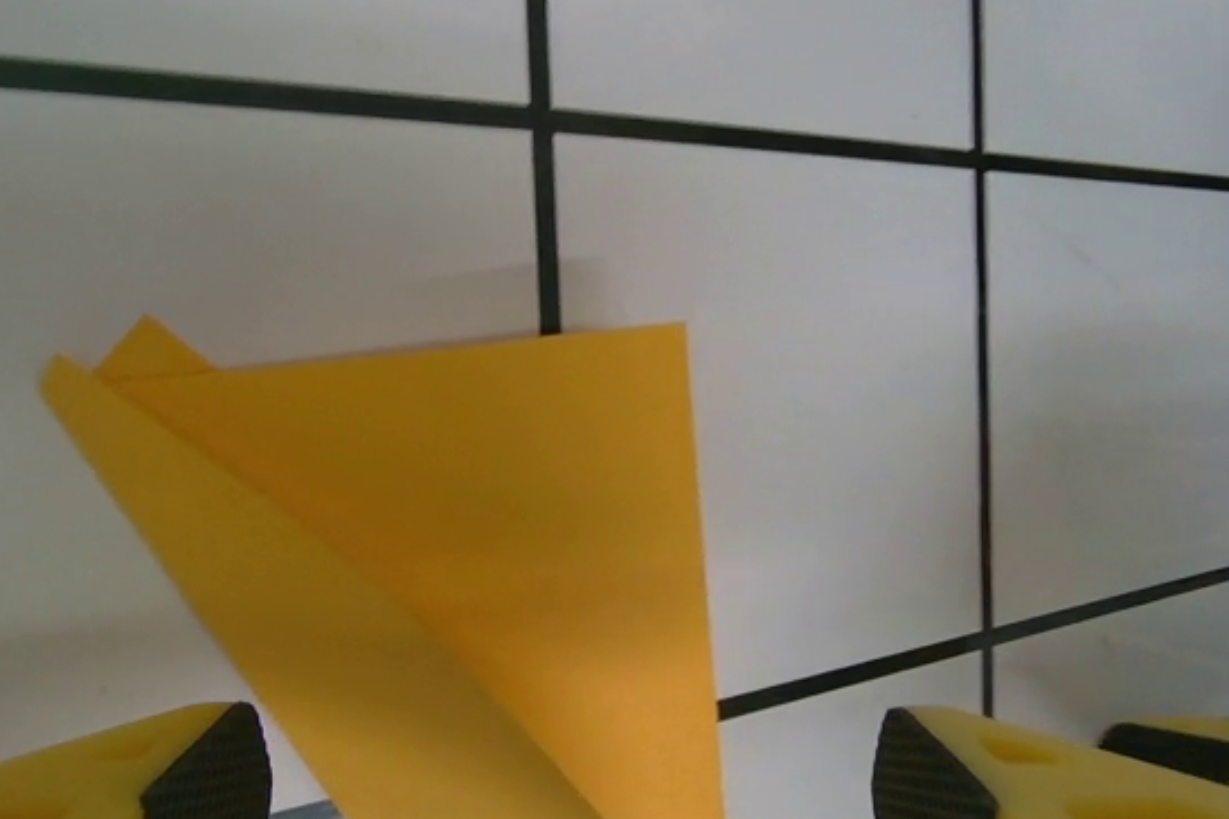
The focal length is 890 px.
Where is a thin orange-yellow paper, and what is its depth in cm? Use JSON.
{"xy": [505, 484], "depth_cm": 13.4}
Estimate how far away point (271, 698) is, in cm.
12.1
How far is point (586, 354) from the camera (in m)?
0.14
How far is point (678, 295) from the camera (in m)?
0.15
